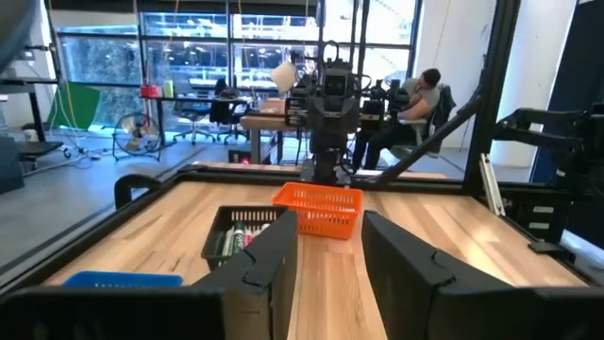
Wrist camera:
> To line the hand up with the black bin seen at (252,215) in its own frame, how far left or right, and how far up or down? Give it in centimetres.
9.6 to the left, 18.3 down
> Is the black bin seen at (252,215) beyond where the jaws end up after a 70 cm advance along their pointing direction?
nope
